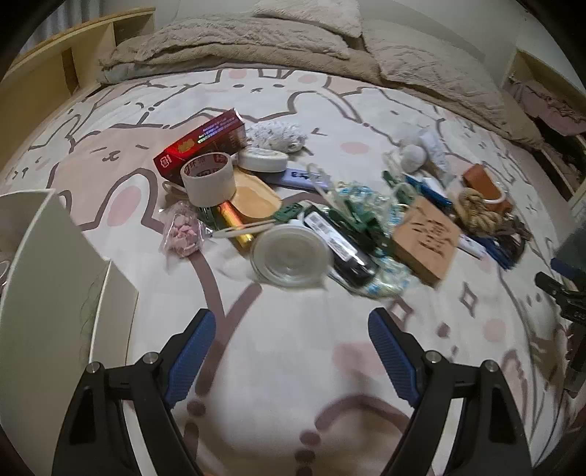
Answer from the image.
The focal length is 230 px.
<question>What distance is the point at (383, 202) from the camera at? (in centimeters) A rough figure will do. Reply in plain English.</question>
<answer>Seen from the camera, the point at (383, 202) lies at a depth of 20 cm.</answer>
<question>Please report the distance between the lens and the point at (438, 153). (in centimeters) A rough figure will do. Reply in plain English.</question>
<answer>The point at (438, 153) has a depth from the camera of 26 cm.</answer>
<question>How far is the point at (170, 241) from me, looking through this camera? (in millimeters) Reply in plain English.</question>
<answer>The camera is separated from the point at (170, 241) by 168 mm.</answer>
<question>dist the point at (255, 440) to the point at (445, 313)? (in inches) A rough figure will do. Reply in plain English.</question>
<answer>The vector from the point at (255, 440) to the point at (445, 313) has a length of 7 in.</answer>
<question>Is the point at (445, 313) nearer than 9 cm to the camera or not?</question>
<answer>no</answer>
